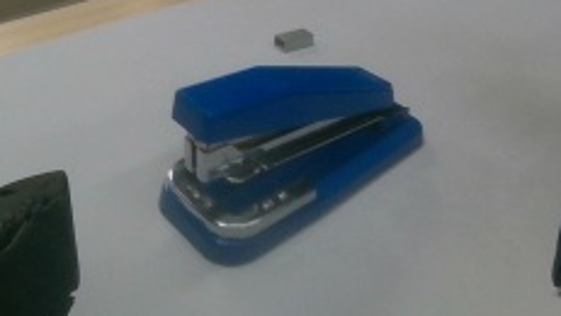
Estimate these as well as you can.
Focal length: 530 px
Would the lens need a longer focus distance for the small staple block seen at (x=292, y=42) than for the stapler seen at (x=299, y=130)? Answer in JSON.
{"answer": "yes"}
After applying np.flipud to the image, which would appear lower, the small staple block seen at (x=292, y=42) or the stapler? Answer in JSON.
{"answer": "the small staple block"}
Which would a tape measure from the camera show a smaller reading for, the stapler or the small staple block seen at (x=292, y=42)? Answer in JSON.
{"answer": "the stapler"}
